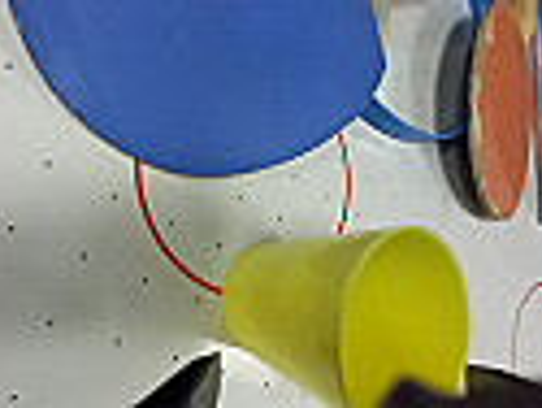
### Which one's nearer, the point at 318,19 or the point at 453,158?
[1] the point at 453,158 [2] the point at 318,19
2

### Next: the point at 84,284 or the point at 388,171, which is closer to the camera?
[1] the point at 84,284 [2] the point at 388,171
1

### Which is nearer to the camera, would you say: the point at 227,258 or the point at 119,275?
[1] the point at 119,275 [2] the point at 227,258
1

### How far are the point at 84,284 and the red circle at 162,232 from each other?
[1] 2 centimetres [2] 7 centimetres [3] 4 centimetres
3

### What's the range from the camera to the red circle at 162,232?
[1] 8 centimetres [2] 17 centimetres
2

### Camera distance of the blue bowl at 201,75?
[1] 17 centimetres [2] 34 centimetres
1

### Let me know whether the point at 140,345 is farther from the camera than 30 centimetres.
[1] No [2] Yes
1

